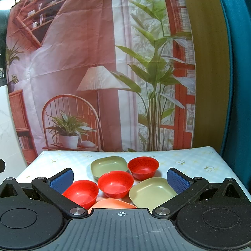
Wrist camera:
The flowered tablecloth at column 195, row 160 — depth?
23.7 inches
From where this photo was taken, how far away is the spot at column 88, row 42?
26.0 inches
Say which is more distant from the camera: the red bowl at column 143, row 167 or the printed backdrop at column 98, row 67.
The printed backdrop
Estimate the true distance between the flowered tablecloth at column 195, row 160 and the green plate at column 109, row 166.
15.5 inches
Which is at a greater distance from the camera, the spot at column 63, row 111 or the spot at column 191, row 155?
The spot at column 63, row 111
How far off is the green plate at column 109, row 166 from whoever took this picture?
24.1 inches
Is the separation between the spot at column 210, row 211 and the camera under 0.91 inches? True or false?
False
